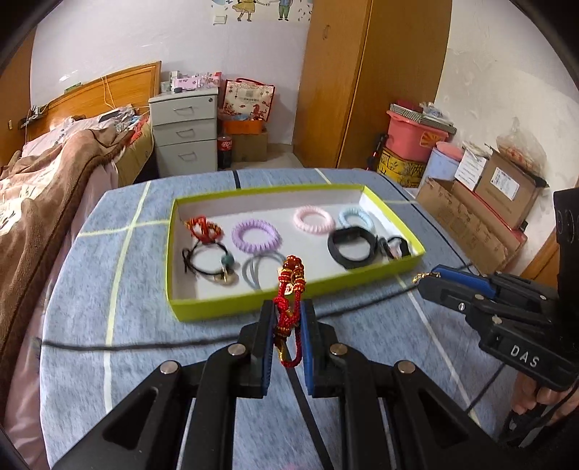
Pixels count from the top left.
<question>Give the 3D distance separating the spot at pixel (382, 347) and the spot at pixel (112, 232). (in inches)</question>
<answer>Around 13.6 in.</answer>
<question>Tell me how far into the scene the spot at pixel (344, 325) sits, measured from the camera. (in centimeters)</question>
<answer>Around 18.9 cm.</answer>
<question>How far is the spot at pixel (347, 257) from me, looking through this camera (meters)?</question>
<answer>Around 0.233 m.</answer>
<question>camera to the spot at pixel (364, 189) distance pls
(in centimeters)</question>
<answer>Around 32.6 cm.</answer>
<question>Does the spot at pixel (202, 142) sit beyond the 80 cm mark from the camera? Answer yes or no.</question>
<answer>Yes.</answer>
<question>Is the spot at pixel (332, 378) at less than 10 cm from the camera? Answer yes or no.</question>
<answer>Yes.</answer>
